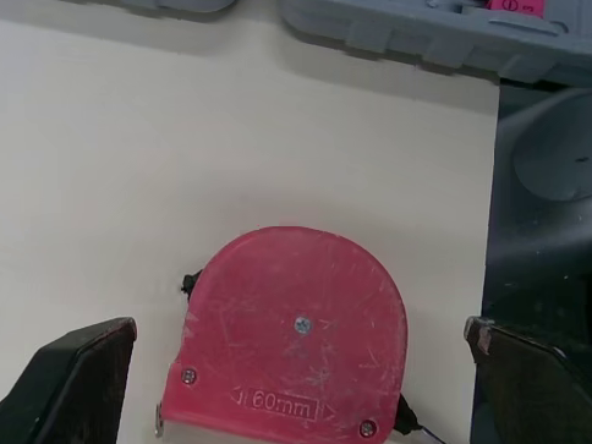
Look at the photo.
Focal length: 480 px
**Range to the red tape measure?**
The camera's distance to the red tape measure comes out to 12.4 centimeters.

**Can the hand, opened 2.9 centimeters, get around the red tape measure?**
no

